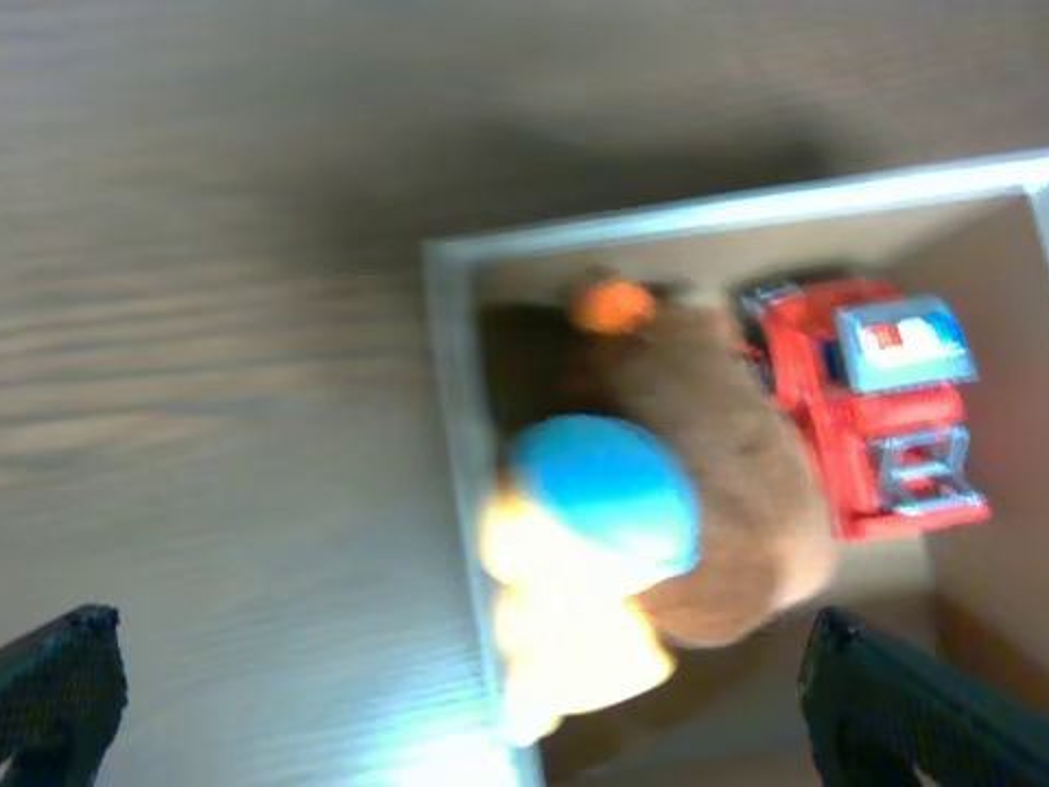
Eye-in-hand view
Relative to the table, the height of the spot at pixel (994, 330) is 7 cm.
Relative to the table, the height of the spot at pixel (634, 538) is 11 cm.
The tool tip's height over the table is 19 cm.
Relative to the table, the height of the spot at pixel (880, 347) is 8 cm.
